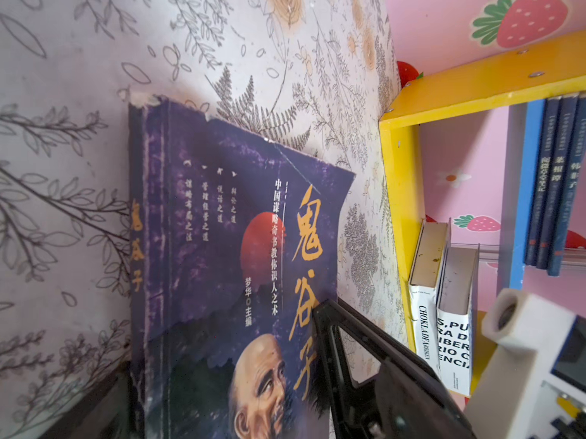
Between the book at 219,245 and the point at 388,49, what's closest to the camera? book at 219,245
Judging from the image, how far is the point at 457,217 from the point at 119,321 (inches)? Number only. 31.3
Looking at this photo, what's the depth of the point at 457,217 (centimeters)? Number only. 72.4
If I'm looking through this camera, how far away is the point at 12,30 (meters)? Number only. 0.064
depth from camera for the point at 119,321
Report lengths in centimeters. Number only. 8.7
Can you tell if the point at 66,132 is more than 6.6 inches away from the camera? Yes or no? no
